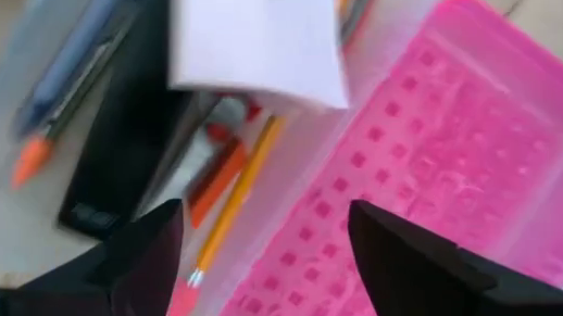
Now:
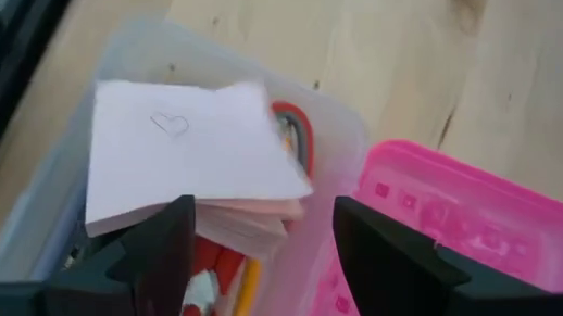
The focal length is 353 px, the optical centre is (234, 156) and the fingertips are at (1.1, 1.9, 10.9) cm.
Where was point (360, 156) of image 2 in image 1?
[424, 10]
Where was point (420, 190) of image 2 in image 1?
[466, 67]
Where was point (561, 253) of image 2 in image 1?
out of view
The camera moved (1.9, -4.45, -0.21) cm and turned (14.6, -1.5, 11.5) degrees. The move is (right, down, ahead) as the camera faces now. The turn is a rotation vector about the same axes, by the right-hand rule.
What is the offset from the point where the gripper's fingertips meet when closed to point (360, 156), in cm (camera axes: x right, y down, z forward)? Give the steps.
Same point in image 1: (424, 10)
Lens distortion: small
Corrected for the turn = (424, 10) rotated by (-14.6, 1.5, -11.5) degrees = (398, 73)
Shift in y = 73 − 156 = -83 px
Pixels from centre = 73 − 156 = -83 px
Depth = (focal length × move down − pixels from centre × move ahead) ÷ shift = (353 × (-4.45) − (-83) × (-0.21)) ÷ (-83) = (-1570.85 − 17.43) ÷ (-83) = -1588.28 ÷ (-83) = 19.1 cm
Right of the camera = (x − centre x) × depth ÷ focal length = (360 − 234) × 19.1 ÷ 353 = 6.8 cm
Down from the camera = (y − centre y) × depth ÷ focal length = (156 − 156) × 19.1 ÷ 353 = 0.0 cm
From the fingertips = (right, down, depth) − fingertips = (6.8, 0.0, 19.1) − (1.1, 1.9, 10.9) = (5.7, -1.9, 8.2) cm
Between the fingers? no
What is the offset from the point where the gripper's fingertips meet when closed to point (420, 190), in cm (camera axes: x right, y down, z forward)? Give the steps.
Same point in image 1: (466, 67)
Lens distortion: small
Corrected for the turn = (466, 67) rotated by (-14.6, 1.5, -11.5) degrees = (455, 114)
Shift in y = 114 − 190 = -76 px
Pixels from centre = 114 − 156 = -42 px
Depth = (focal length × move down − pixels from centre × move ahead) ÷ shift = (353 × (-4.45) − (-42) × (-0.21)) ÷ (-76) = (-1570.85 − 8.82) ÷ (-76) = -1579.67 ÷ (-76) = 20.8 cm
Right of the camera = (x − centre x) × depth ÷ focal length = (420 − 234) × 20.8 ÷ 353 = 11.0 cm
Down from the camera = (y − centre y) × depth ÷ focal length = (190 − 156) × 20.8 ÷ 353 = 2.0 cm
From the fingertips = (right, down, depth) − fingertips = (11.0, 2.0, 20.8) − (1.1, 1.9, 10.9) = (9.9, 0.1, 9.9) cm
Between the fingers? no
